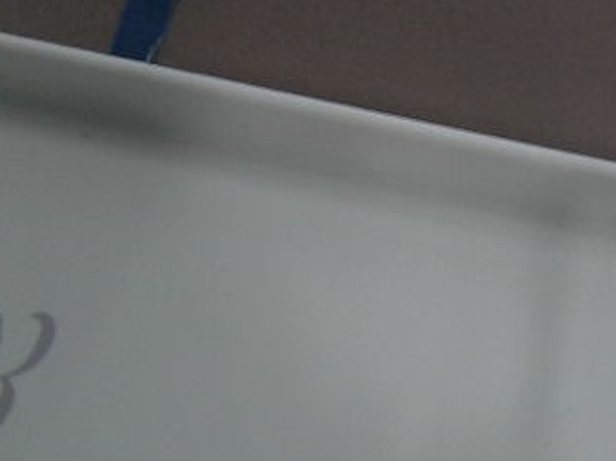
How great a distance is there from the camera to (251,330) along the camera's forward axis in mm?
170

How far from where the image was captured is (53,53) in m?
0.177

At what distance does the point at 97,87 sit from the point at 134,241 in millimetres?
31

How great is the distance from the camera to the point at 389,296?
0.169 meters

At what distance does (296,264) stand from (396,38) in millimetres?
51

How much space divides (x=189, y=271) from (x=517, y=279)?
6.4cm

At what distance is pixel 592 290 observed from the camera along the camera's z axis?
16.6 cm

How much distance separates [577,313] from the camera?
16.6 cm

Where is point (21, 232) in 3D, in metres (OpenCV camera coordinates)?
(-0.056, 0.001, 0.177)

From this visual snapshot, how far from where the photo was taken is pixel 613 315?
0.541 feet

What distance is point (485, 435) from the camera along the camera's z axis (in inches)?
6.39

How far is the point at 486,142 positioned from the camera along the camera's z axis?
173 mm

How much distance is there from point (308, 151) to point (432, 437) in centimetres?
6.1

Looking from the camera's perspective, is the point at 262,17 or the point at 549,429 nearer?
the point at 549,429

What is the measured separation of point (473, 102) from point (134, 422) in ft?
0.301

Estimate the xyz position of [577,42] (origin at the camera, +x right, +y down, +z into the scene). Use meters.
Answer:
(0.055, -0.038, 0.178)

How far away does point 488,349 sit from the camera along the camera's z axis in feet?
0.543

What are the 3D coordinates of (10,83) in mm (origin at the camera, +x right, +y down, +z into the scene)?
(-58, -29, 180)

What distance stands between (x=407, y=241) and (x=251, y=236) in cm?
3.1
